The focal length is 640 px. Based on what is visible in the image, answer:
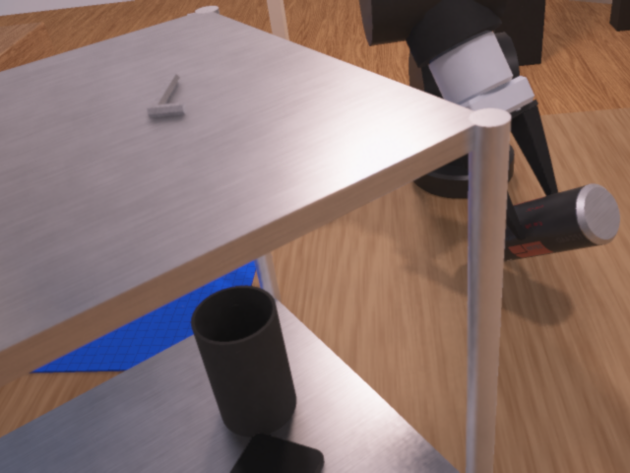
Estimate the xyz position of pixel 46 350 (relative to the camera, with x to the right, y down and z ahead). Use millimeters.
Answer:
(-94, 40, 226)

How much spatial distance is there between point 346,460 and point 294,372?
0.11 m

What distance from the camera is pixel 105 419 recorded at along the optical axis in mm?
597

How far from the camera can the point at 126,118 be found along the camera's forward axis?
0.36 m

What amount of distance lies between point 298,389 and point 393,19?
0.34 meters

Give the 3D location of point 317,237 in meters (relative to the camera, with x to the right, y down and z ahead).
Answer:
(0.003, 0.002, 0.812)

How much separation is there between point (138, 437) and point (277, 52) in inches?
14.29

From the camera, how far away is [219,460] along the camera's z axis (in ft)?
1.78

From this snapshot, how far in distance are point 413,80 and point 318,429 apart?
1.568 ft

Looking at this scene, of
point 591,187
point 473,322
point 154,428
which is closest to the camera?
point 473,322

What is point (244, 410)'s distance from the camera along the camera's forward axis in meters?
0.54

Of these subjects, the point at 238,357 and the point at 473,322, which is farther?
the point at 238,357

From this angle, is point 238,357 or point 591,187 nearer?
point 238,357

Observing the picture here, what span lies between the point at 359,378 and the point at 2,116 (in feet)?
1.22

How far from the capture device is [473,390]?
411 millimetres

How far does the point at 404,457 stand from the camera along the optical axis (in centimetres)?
52.0

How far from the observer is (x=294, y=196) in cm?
27.2

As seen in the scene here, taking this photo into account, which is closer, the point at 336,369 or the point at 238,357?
the point at 238,357

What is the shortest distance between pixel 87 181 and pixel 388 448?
0.34m

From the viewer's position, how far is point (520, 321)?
64.6 centimetres

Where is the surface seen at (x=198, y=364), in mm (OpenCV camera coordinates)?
(-117, 128, 639)

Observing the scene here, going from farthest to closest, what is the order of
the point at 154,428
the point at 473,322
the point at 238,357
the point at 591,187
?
the point at 154,428 → the point at 591,187 → the point at 238,357 → the point at 473,322

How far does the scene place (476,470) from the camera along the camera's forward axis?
0.46m
